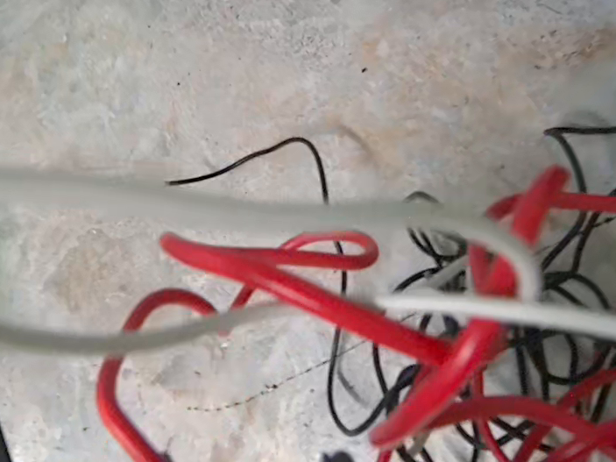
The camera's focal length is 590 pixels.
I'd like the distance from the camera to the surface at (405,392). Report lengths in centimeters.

19.9 cm from the camera.

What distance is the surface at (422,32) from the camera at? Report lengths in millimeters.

The depth is 218 mm.

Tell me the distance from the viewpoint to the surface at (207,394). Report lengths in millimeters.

I'd say 235 mm.

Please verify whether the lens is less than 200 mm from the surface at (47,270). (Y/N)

N.

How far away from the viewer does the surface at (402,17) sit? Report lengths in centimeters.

Approximately 22.4 cm.

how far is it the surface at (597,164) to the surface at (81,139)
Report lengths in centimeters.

Approximately 24.1 cm.

